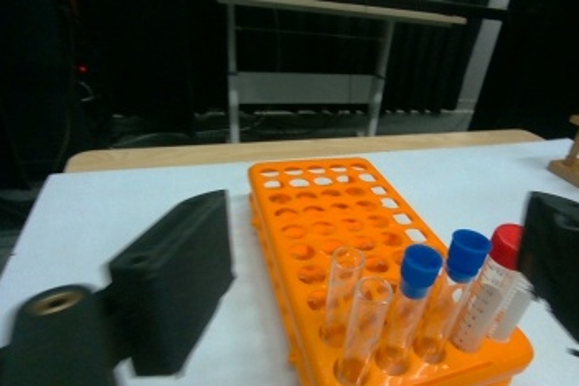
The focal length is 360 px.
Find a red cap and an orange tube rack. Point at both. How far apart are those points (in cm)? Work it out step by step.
Red cap: at (507, 233), depth: about 15.8 cm
Orange tube rack: at (327, 205), depth: about 29.4 cm
Difference across the image: about 8.5 cm
Depth difference = 29.4 - 15.8 = 13.6 cm
Distance = sqrt(difference across the image^2 + depth difference^2) = sqrt(8.5^2 + 13.6^2) = 16.0 cm
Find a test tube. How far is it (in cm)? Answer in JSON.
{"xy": [423, 259], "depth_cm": 14.9}
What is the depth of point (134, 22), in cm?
148.2
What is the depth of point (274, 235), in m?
0.252
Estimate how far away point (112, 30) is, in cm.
155.7
